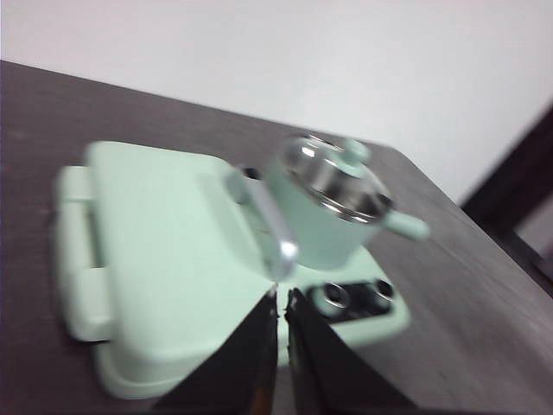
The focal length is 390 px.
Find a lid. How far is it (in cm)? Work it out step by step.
Location: (329, 172)
Endpoints: (300, 138), (385, 214)
Size in the image = sqrt((385 - 300)^2 + (214 - 138)^2) = 114 px
Real size: about 14.4 cm
Depth = focal length * real size / size in the image = 390 * 14.4 / 114 = 49.3 cm
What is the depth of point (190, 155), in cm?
46.0
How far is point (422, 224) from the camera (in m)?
0.534
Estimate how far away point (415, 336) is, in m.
0.542
